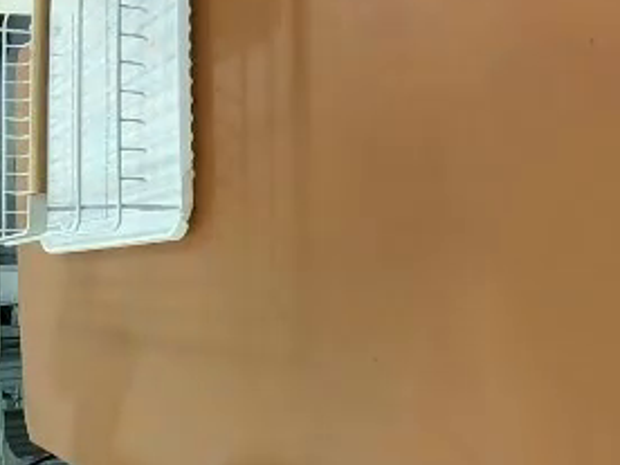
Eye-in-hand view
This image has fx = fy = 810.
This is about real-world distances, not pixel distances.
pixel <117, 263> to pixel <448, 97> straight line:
57.2 centimeters.
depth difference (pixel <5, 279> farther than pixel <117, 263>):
90.2 centimeters.
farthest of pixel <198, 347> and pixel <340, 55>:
Pixel <198, 347>.
